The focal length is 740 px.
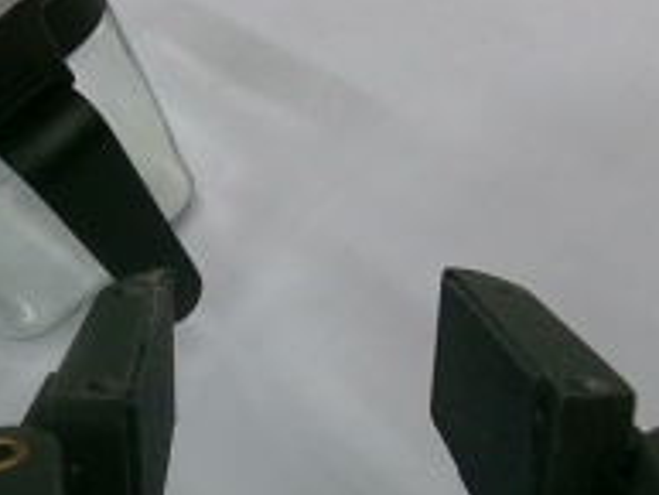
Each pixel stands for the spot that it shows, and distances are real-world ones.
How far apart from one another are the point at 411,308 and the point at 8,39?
0.107 meters

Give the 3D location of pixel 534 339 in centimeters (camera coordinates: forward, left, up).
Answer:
(8.3, -2.2, -1.0)

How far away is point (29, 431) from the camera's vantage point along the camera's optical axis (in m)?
0.068

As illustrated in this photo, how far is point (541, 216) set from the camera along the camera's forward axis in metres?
0.189

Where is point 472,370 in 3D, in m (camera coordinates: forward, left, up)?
(0.091, -0.017, -0.015)

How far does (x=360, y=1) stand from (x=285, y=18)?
2.5cm

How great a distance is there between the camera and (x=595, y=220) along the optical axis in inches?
7.34

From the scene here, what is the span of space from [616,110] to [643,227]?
0.037m

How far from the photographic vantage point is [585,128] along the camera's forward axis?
8.00 inches

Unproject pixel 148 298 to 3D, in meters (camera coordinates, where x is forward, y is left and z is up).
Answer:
(0.094, 0.023, -0.007)

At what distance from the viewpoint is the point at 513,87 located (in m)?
0.216

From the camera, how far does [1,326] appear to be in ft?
0.607

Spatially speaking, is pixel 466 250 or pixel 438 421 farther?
pixel 466 250

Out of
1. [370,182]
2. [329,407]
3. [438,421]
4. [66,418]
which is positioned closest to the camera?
[66,418]

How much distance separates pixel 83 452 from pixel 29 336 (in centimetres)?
13.4

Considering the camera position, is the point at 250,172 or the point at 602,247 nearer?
the point at 602,247

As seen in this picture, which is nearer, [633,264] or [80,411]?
[80,411]

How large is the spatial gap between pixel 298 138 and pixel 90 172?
9.6 cm

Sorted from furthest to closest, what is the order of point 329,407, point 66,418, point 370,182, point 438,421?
point 370,182 > point 329,407 > point 438,421 > point 66,418

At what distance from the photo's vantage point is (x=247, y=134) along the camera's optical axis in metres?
0.222

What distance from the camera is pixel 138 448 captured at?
2.85 inches

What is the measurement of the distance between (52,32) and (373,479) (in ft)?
0.365

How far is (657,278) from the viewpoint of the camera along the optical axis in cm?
17.5
